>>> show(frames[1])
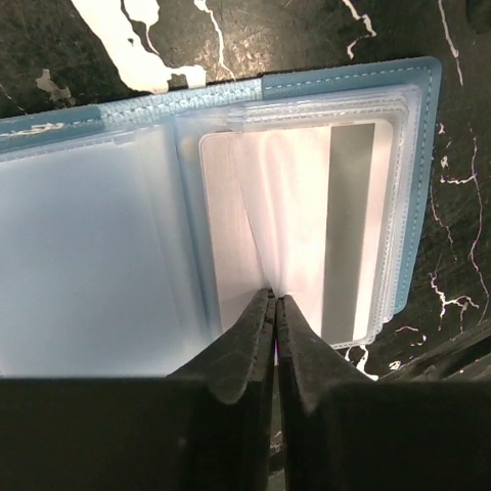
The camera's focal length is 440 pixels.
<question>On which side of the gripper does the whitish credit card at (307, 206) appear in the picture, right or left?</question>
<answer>right</answer>
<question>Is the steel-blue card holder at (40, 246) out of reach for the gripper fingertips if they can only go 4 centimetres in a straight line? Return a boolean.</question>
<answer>true</answer>
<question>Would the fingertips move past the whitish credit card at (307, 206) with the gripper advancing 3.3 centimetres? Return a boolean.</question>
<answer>true</answer>
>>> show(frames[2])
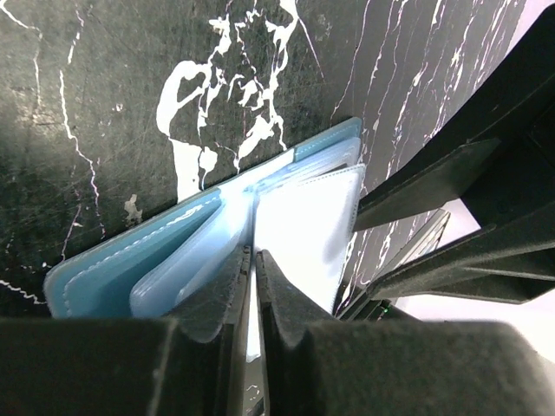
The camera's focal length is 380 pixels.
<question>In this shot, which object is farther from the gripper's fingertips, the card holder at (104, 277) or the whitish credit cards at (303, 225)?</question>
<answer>card holder</answer>
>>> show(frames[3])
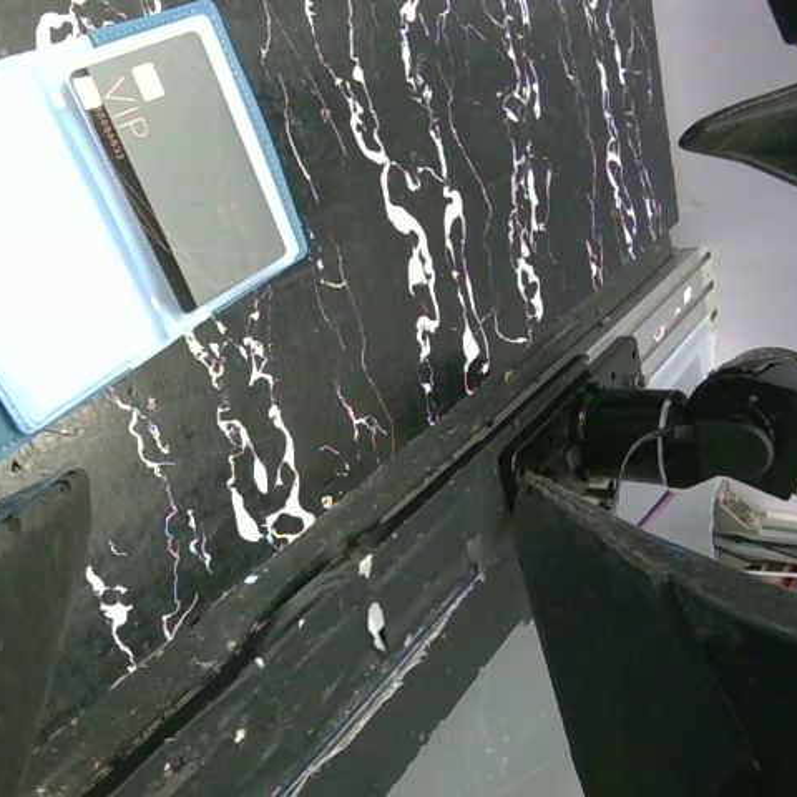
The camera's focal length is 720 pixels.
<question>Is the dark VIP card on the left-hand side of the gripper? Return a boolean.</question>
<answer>true</answer>
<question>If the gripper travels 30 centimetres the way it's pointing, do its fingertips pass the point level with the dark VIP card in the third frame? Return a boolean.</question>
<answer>true</answer>
